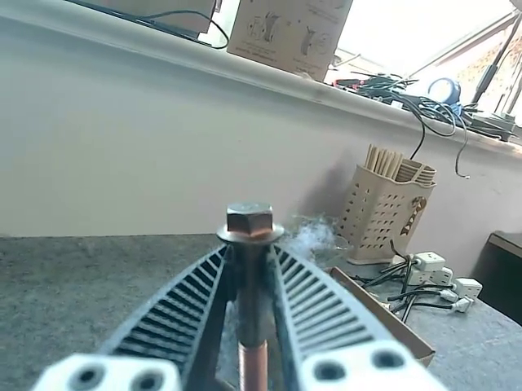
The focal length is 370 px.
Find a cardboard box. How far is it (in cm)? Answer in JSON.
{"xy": [422, 352], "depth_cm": 37.2}
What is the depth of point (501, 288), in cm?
114.7
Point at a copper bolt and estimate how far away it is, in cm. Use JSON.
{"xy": [253, 358], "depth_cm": 12.1}
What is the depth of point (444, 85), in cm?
89.8
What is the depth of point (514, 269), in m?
1.12
